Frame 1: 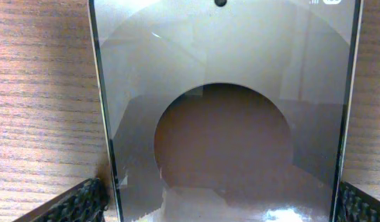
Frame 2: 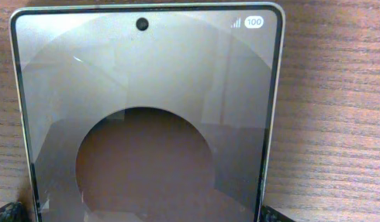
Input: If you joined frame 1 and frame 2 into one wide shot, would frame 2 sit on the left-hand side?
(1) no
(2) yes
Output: (1) no
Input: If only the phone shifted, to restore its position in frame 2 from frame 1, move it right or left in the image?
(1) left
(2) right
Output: (1) left
